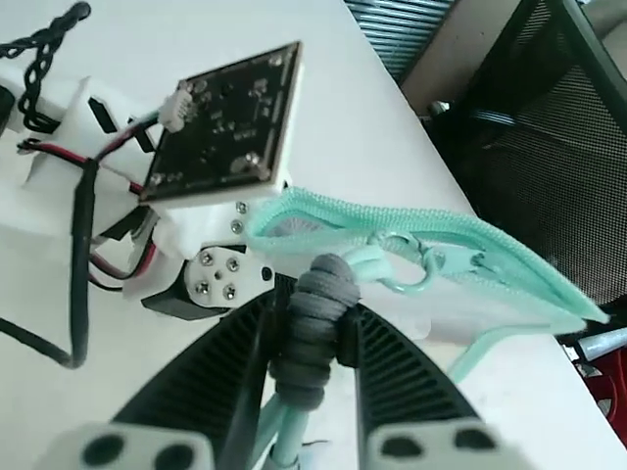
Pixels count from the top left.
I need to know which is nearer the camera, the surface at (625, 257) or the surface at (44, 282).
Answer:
surface at (44, 282)
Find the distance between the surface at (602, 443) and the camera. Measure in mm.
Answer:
489
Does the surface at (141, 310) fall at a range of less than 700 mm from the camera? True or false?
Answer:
True
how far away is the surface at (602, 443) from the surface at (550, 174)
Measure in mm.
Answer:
320
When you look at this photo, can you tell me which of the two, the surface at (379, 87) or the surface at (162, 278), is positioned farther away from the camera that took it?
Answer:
surface at (379, 87)
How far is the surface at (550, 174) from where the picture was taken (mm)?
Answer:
577
